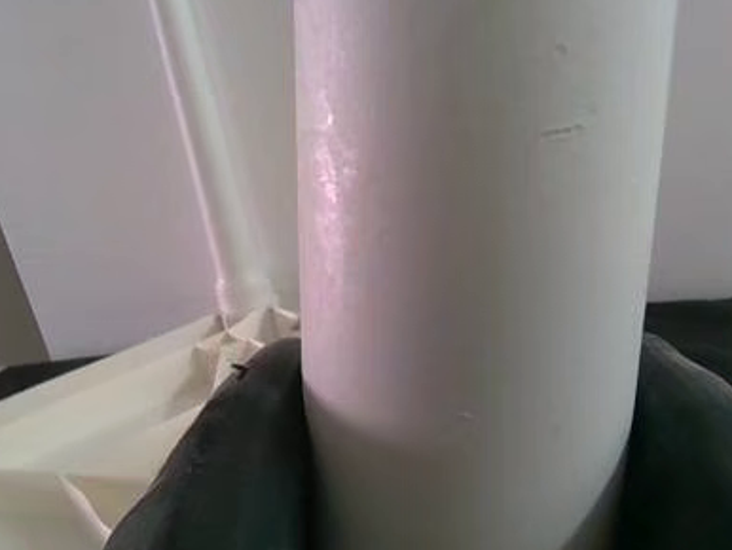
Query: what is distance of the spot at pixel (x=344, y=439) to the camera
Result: Depth: 70 mm.
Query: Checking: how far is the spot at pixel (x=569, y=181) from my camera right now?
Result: Looks like 62 mm.
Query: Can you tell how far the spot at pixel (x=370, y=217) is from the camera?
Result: Its depth is about 65 mm.
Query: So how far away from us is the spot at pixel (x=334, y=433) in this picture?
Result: Depth: 71 mm.
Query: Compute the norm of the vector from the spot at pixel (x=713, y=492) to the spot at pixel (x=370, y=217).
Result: It's about 36 mm.
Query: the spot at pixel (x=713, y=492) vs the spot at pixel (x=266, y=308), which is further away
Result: The more distant is the spot at pixel (x=266, y=308).
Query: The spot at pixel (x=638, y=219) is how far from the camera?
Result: Depth: 67 mm.
